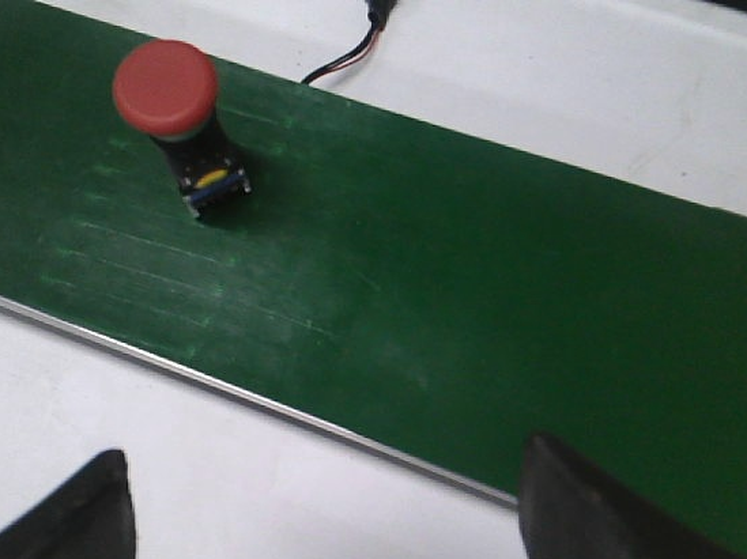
I need the distance between the fingertips and the red button.
16.5 cm.
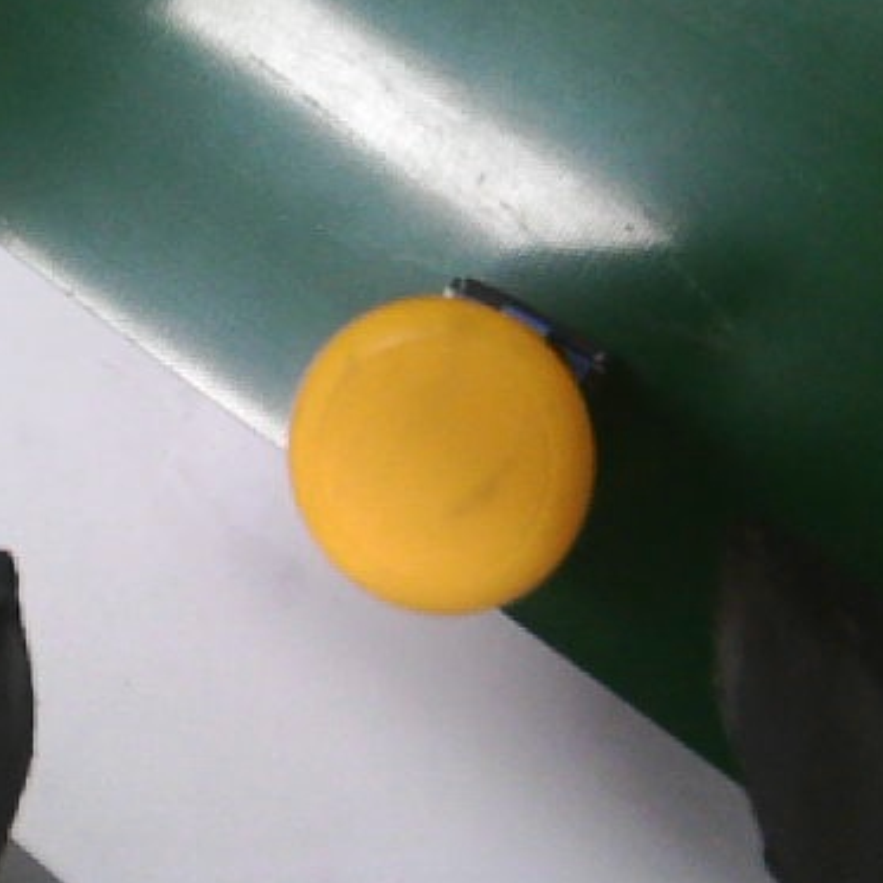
I need the distance between the fingertips and the yellow button.
2.5 cm.
